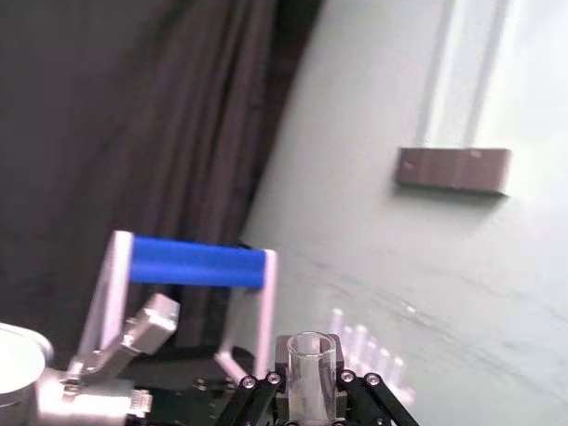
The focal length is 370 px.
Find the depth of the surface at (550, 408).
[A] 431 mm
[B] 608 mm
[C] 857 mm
[B] 608 mm

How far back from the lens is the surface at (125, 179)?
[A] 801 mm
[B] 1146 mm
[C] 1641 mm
[B] 1146 mm

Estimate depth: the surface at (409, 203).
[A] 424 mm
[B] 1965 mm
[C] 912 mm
[C] 912 mm

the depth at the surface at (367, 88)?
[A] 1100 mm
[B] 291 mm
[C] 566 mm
[A] 1100 mm

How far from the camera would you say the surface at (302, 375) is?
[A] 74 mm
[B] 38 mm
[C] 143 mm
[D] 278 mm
[C] 143 mm

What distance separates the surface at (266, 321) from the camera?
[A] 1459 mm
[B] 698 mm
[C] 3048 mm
[B] 698 mm

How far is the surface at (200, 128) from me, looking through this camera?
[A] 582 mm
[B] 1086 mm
[B] 1086 mm

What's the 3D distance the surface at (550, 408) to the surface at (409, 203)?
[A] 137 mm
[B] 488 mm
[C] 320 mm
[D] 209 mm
[B] 488 mm

